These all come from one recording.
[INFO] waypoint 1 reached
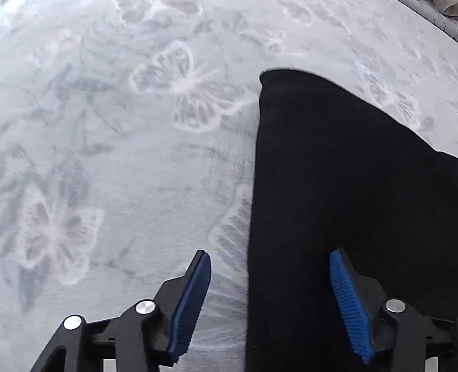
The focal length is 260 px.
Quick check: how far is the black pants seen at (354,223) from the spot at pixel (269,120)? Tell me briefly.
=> Roughly 97 mm in a straight line.
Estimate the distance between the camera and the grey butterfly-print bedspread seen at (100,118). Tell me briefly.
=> Approximately 187 mm.
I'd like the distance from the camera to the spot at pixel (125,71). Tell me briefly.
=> Depth: 214 mm.
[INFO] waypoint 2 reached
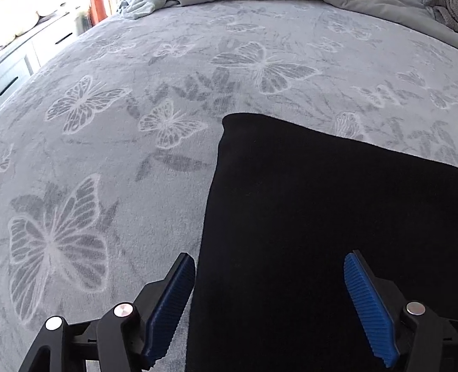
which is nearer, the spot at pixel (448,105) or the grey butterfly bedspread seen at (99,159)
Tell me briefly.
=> The grey butterfly bedspread seen at (99,159) is in front.
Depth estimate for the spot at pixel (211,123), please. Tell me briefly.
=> I'd estimate 261 mm.
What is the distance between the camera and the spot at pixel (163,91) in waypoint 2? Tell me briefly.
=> Maybe 301 mm.
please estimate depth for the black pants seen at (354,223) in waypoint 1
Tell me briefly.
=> Roughly 142 mm from the viewpoint.
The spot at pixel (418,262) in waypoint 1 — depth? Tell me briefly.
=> Somewhere near 141 mm.
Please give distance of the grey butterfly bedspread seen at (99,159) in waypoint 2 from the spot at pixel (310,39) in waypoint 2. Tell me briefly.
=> I'd say 415 mm.
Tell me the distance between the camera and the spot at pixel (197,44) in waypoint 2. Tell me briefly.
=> It's roughly 392 mm from the lens.
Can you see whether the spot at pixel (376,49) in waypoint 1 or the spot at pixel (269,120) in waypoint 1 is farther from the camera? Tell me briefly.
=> Farther: the spot at pixel (376,49) in waypoint 1
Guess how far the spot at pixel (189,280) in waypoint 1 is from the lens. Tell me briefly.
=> Maybe 96 mm.
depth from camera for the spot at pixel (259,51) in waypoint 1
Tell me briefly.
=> It's 266 mm away.
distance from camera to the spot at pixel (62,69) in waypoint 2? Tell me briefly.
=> About 380 mm from the camera.
